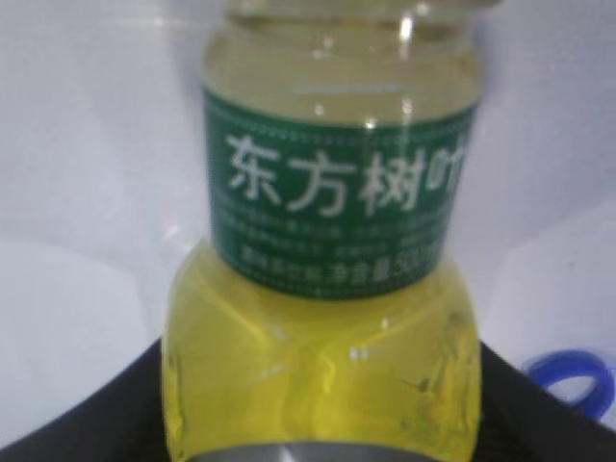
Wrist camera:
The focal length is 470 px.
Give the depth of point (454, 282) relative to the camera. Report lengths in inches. Around 5.3 inches.
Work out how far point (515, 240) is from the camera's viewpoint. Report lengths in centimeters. Somewhere near 13.0 centimeters.
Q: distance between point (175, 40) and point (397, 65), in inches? My estimate is 1.9 inches.
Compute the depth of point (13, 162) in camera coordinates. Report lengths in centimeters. It's roughly 11.1 centimeters from the lens.
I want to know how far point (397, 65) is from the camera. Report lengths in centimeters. 10.5 centimeters or so.
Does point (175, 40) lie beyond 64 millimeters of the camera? Yep.
